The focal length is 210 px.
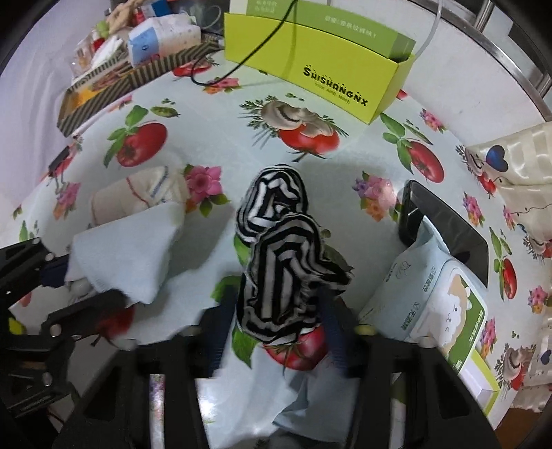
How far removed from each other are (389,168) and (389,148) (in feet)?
0.115

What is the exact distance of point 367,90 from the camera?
18.4cm

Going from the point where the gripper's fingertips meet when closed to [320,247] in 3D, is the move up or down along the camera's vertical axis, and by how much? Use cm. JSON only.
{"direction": "up", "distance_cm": 2.8}

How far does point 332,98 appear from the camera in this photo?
0.737ft

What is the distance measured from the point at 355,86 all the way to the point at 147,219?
0.248 meters

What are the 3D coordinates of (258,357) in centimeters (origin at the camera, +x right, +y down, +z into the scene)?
(-1.2, 8.6, 13.0)

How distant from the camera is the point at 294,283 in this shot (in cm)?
11.7

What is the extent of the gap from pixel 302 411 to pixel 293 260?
0.286 feet

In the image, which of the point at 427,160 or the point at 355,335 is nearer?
the point at 355,335

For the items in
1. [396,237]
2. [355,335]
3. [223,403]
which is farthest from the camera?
[396,237]

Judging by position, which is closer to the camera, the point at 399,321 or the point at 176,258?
the point at 399,321

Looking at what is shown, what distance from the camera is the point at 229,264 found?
152 millimetres

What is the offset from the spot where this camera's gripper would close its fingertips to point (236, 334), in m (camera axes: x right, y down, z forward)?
(-0.028, 0.033, 0.006)

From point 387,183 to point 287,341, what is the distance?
6.98 inches

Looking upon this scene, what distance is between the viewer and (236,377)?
12.3 centimetres

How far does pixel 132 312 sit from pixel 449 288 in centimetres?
21.7

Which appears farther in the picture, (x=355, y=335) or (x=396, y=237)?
(x=396, y=237)

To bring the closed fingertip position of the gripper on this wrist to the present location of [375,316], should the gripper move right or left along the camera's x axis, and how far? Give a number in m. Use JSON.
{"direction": "right", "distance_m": 0.055}

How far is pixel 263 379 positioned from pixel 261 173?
153 millimetres

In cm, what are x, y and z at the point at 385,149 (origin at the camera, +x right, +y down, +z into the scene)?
(12.8, -9.9, 21.1)

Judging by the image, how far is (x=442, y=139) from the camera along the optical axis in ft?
0.809

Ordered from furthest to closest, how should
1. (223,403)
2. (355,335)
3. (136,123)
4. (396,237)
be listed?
(136,123)
(396,237)
(223,403)
(355,335)

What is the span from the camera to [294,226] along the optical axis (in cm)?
13.1

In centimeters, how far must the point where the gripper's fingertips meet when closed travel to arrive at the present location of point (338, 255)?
6.1

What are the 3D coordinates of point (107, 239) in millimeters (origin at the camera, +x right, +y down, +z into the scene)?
(-85, 3, 83)

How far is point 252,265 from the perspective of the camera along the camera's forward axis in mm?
119

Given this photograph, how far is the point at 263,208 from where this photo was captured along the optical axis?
0.139 metres
